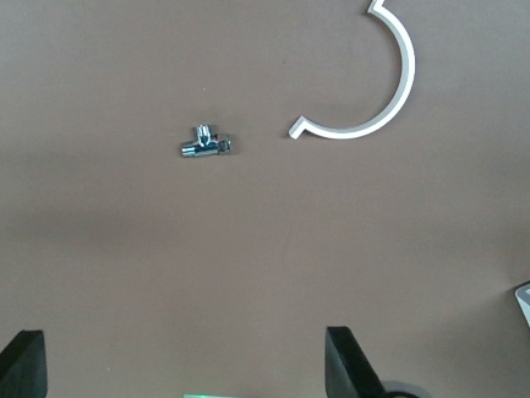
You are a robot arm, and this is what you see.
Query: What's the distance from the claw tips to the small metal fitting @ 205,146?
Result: 41.3 centimetres
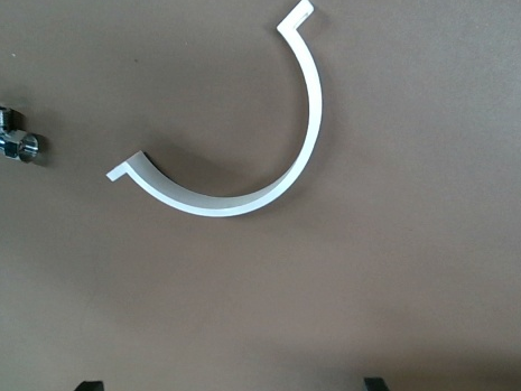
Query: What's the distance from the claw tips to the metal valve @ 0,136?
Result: 29.9 centimetres
